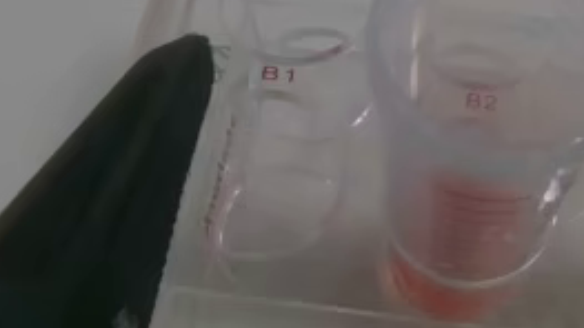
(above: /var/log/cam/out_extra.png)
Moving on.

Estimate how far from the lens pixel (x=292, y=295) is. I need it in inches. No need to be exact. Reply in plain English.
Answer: I'd say 7 in.
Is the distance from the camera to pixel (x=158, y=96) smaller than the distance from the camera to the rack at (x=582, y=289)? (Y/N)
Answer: Y.
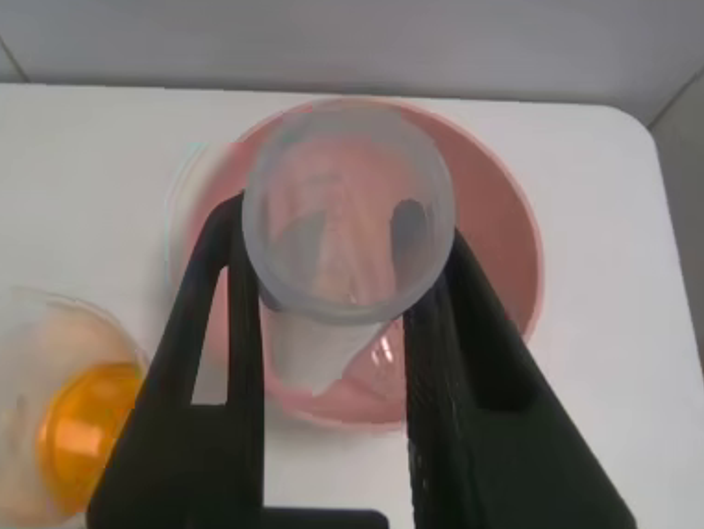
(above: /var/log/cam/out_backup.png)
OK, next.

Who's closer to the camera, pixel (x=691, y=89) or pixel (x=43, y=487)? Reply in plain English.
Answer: Pixel (x=43, y=487), I think.
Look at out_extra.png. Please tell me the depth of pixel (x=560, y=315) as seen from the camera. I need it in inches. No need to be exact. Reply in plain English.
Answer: Somewhere near 7 in.
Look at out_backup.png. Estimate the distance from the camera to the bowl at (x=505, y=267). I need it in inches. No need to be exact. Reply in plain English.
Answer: 11 in.
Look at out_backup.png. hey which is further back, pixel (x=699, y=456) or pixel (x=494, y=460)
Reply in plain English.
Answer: Pixel (x=699, y=456).
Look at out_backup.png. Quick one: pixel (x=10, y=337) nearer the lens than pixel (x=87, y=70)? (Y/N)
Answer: Y.
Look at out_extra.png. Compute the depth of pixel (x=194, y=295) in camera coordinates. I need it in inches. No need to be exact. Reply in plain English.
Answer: Its depth is about 8 in.
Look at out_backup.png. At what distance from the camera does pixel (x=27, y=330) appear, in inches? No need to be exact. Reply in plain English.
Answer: 12 in from the camera.
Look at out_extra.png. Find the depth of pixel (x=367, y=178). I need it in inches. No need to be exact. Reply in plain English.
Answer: The camera is 8 in from pixel (x=367, y=178).
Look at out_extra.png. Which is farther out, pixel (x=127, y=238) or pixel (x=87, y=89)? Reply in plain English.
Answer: The more distant is pixel (x=87, y=89).
